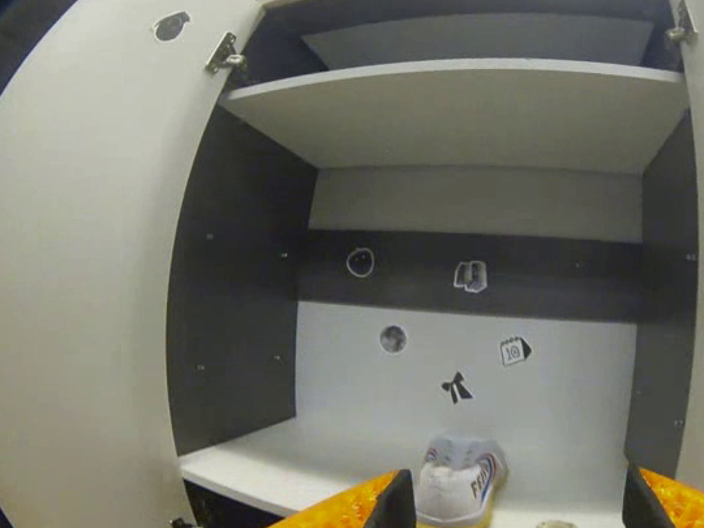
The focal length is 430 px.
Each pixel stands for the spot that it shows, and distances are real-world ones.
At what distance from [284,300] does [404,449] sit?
288mm

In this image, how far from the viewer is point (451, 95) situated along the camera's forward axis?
36.8cm

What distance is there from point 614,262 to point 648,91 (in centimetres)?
27.5

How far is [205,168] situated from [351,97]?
17.6cm

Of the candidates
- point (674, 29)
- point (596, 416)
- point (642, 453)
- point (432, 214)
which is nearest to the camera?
point (674, 29)

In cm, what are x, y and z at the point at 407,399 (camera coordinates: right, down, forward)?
(6.9, 21.2, 55.0)

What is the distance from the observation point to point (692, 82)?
0.219m

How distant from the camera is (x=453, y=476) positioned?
270mm

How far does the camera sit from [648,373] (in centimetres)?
35.5

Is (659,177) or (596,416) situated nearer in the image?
(659,177)

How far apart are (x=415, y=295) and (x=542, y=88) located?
34.8 centimetres

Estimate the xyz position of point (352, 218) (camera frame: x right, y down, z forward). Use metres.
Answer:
(-0.001, -0.076, 0.625)

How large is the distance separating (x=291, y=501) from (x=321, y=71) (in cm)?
60.5

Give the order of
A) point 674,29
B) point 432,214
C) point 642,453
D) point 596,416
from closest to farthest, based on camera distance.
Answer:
point 674,29 → point 642,453 → point 596,416 → point 432,214

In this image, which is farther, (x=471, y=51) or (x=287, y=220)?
(x=287, y=220)

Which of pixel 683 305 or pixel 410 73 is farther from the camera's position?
pixel 410 73

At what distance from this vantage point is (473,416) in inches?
19.92

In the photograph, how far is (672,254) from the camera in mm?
313

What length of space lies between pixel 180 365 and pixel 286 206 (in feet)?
0.941

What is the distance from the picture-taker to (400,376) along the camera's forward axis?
55.8 centimetres

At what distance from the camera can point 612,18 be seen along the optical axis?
1.088ft

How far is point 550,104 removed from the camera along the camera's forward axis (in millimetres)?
342

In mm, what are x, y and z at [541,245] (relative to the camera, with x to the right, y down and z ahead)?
(244, -30, 500)
